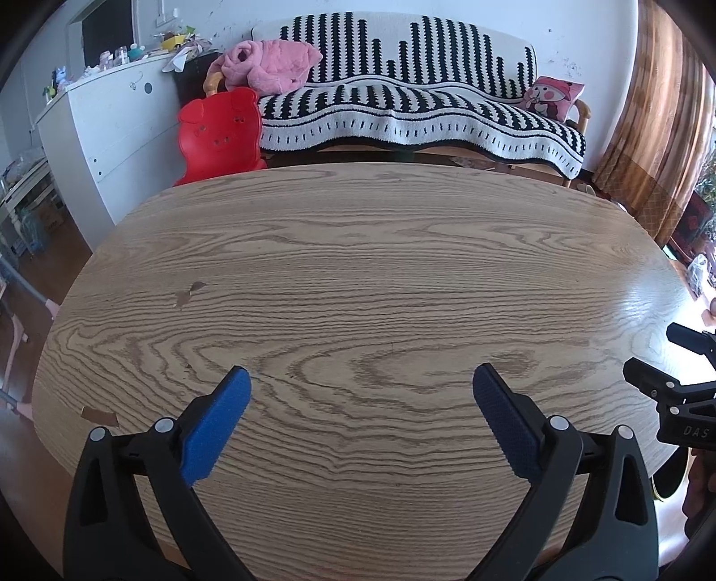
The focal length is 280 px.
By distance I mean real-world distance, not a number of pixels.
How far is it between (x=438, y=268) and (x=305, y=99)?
0.91 metres

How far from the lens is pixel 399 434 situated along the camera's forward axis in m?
0.17

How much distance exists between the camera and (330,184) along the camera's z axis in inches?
15.52

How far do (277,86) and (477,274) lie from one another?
1.09 metres

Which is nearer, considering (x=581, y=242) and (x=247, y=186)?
(x=581, y=242)

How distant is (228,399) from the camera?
0.09m

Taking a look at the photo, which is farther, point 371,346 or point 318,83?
point 318,83

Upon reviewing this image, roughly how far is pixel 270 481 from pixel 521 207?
0.47m

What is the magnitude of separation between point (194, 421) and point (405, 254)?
0.851ft

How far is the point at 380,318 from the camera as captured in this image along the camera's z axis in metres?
0.24

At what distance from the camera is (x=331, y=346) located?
0.22 m

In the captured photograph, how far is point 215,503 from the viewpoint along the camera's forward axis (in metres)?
0.13

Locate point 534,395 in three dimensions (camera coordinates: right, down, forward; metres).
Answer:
(0.146, 0.087, 0.184)

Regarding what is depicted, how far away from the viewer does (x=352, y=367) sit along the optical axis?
20.8 cm

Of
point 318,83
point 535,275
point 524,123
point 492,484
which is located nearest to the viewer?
point 492,484

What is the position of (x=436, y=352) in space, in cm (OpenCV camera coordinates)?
(6.3, 5.1, 21.5)

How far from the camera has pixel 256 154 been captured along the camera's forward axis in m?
0.85

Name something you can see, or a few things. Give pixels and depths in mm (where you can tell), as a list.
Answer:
- pink blanket [268,63]: 859 mm
- oval wooden table [358,267]: 279 mm
- red pig-shaped chair [219,132]: 803 mm
- white cabinet [112,129]
- pink cushion [552,96]: 801 mm
